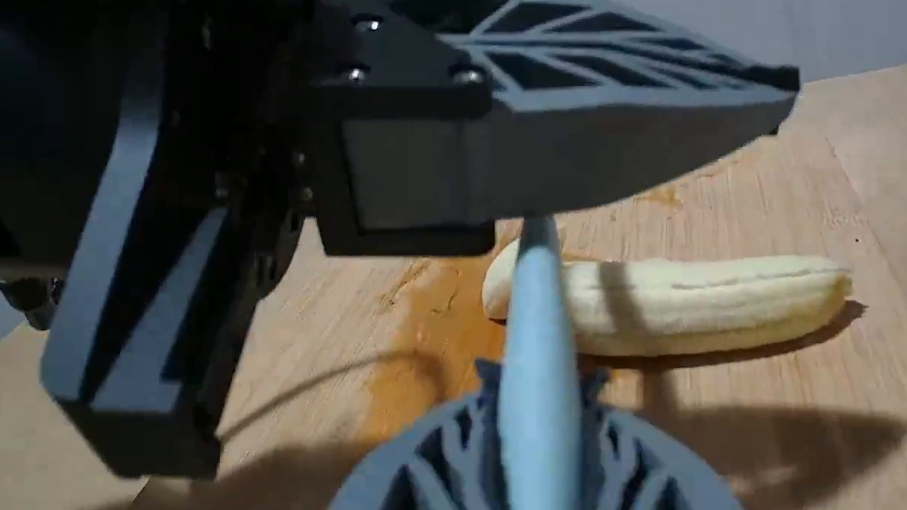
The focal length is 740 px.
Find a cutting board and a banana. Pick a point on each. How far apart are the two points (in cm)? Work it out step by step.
Cutting board: at (892, 495), depth ≈ 17.0 cm
Banana: at (680, 306), depth ≈ 23.0 cm
Difference across the image ≈ 5.6 cm
Depth difference = 23.0 - 17.0 = 6.0 cm
Distance = √(difference across the image² + depth difference²) = √(5.6² + 6.0²) = 8.2 cm
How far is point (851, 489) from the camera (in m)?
0.175
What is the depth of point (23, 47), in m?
0.105
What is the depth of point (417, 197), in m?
0.129
